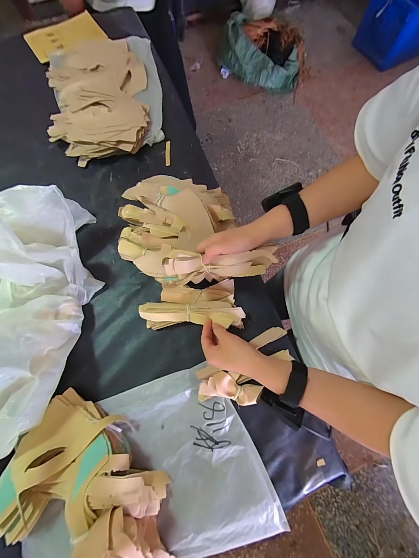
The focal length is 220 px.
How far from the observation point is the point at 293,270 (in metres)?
0.499

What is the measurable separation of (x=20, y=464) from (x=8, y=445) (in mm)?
39

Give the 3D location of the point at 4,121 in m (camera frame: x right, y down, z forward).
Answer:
(-0.546, -0.421, 0.600)

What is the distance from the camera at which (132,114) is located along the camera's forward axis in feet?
1.831

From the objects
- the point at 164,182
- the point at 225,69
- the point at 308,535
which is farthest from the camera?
the point at 225,69

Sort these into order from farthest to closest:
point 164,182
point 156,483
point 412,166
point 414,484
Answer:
point 164,182 > point 156,483 > point 414,484 > point 412,166

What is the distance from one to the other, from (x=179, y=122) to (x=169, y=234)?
1.189 feet

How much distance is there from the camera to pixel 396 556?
95.5 cm

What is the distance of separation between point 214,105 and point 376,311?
1.870 metres

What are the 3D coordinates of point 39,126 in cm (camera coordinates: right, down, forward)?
(-43.9, -39.4, 58.0)

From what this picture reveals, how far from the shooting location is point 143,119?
0.568 metres

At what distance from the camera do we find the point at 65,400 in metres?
0.392

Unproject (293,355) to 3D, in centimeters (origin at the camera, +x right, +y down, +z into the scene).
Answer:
(16.7, 15.1, 44.5)

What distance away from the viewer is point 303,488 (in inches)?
15.35

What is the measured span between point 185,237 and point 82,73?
1.962 ft

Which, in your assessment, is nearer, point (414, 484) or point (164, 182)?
point (414, 484)

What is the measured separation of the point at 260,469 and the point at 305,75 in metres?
2.265

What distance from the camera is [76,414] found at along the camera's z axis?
378mm

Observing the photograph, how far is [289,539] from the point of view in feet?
3.150

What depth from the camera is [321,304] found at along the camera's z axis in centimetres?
35.3

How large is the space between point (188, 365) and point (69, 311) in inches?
9.75

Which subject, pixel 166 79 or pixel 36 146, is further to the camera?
pixel 166 79

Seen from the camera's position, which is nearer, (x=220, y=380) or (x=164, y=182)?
(x=220, y=380)
